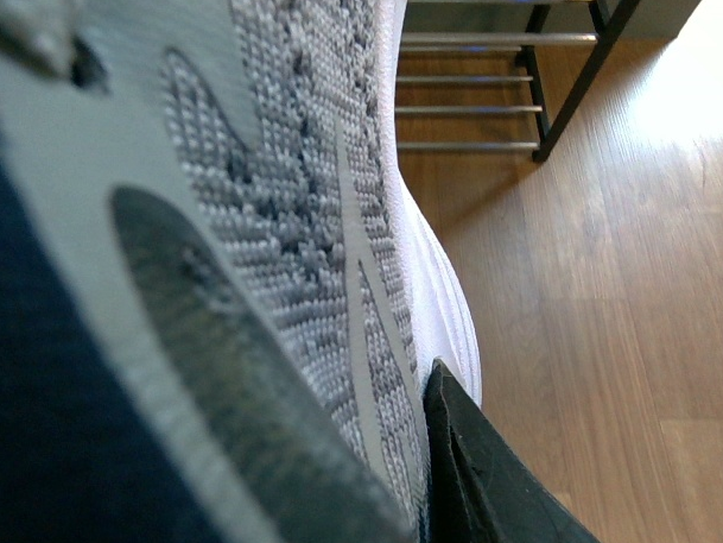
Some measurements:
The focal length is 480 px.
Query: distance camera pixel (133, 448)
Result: Its depth is about 4.3 centimetres.
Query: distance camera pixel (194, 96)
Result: Its depth is about 5.5 centimetres.
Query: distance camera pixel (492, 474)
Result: Its depth is about 6.6 centimetres.
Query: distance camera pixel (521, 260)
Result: Its depth is about 60.5 centimetres.
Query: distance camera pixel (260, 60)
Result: Its depth is about 6.3 centimetres.
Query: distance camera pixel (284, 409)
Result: Its depth is about 5.5 centimetres.
